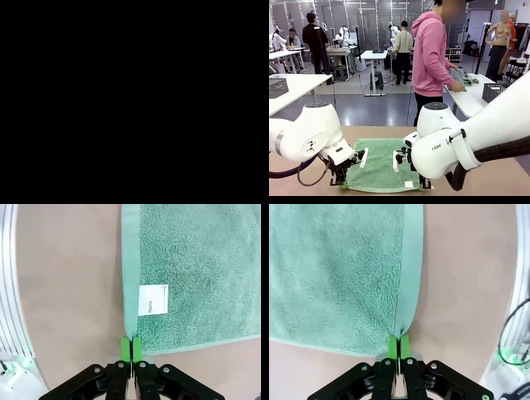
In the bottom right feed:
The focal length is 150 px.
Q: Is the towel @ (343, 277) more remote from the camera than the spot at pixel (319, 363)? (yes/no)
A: no
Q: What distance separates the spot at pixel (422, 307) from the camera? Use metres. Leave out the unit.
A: 0.158
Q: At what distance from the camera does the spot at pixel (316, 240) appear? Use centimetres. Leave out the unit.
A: 12.1
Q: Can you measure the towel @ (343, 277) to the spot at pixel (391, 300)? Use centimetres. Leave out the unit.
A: 5.3
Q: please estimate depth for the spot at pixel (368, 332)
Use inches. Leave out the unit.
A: 6.1
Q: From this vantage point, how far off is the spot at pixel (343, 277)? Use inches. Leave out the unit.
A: 5.4
